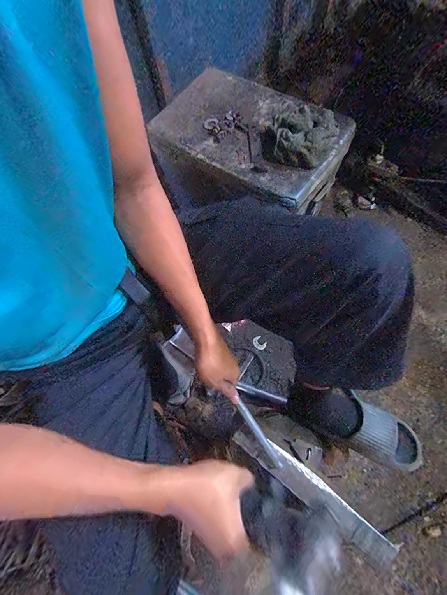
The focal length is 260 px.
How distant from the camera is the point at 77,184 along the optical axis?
0.770ft

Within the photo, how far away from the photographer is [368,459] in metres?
0.74

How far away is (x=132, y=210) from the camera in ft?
1.07

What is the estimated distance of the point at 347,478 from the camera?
731 millimetres

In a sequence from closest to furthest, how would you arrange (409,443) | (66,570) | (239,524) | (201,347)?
(239,524) < (201,347) < (409,443) < (66,570)

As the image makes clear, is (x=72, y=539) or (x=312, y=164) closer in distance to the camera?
(x=312, y=164)

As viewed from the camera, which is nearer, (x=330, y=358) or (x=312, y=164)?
(x=312, y=164)

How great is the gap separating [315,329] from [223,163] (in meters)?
0.53

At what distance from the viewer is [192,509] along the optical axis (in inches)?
11.76

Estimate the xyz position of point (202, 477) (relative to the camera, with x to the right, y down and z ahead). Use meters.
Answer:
(-0.025, 0.216, 0.313)

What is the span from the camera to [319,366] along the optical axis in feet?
2.55

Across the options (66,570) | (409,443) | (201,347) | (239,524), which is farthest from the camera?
(66,570)

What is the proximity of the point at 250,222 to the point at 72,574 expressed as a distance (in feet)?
3.37

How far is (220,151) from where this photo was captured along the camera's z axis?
0.68 metres

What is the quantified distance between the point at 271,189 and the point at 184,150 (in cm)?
26.8

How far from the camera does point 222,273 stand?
2.722ft

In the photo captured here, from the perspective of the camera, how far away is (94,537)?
75.4 centimetres

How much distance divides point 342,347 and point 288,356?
16.3 cm

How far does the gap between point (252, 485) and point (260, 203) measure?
1.942 ft

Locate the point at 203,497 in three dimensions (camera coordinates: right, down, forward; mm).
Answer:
(-23, 231, 302)

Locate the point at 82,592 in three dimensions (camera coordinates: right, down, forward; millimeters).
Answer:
(-350, 734, 648)

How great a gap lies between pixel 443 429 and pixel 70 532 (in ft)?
3.68

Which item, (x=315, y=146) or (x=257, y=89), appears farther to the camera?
(x=257, y=89)
